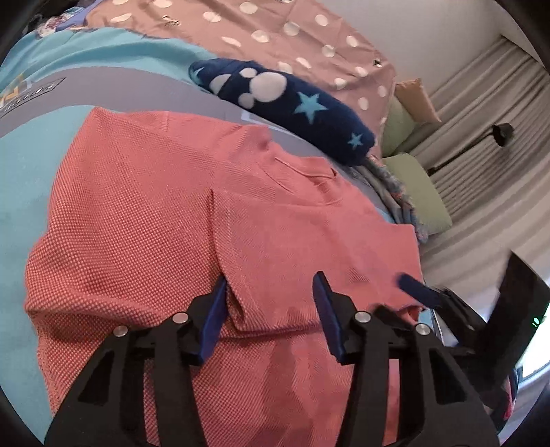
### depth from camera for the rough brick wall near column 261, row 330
I can't spot any rough brick wall.

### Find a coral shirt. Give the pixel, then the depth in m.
column 144, row 213, 0.102 metres

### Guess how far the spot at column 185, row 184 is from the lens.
Approximately 0.128 metres

